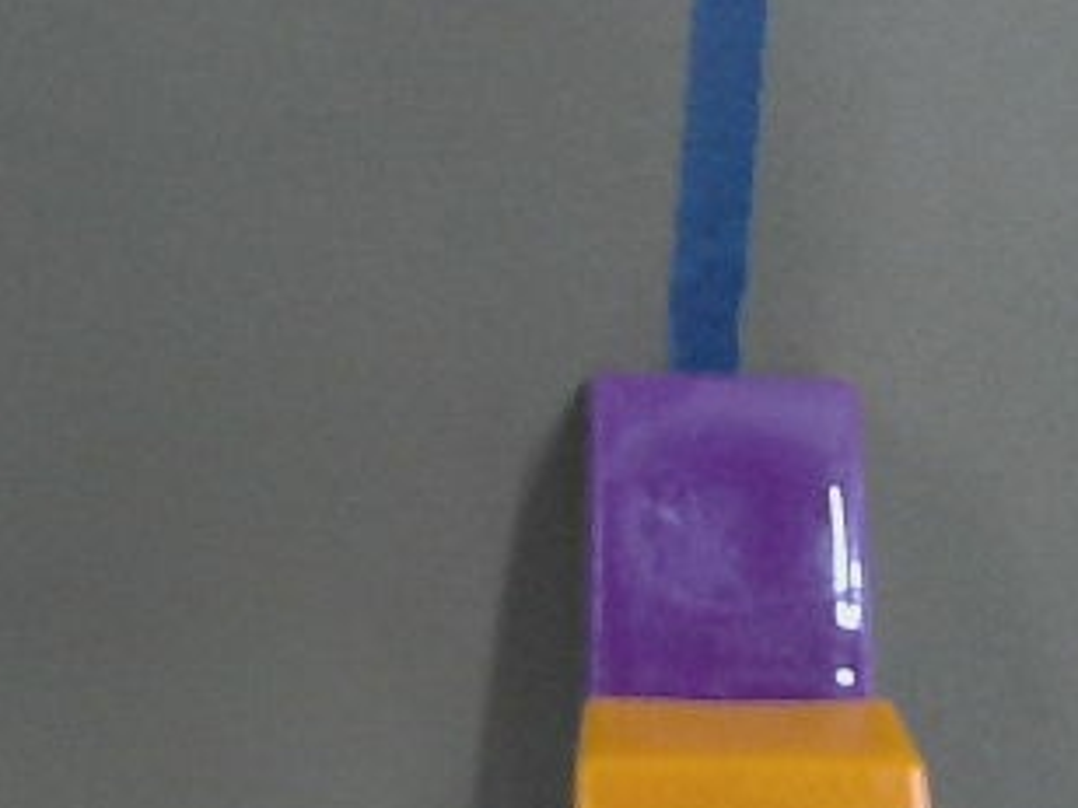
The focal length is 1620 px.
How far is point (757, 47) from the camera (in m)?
0.21
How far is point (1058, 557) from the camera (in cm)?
21.0
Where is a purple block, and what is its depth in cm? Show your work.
Location: (726, 477)
Opposite edges: (594, 539), (863, 535)
Span in pixels = √((863 − 594)² + (539 − 535)²) = 269 px
True span ≈ 3.0 cm
Depth = focal length × true span ÷ span in pixels = 1620 × 3.0 ÷ 269 = 18.1 cm
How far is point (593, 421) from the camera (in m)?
0.19
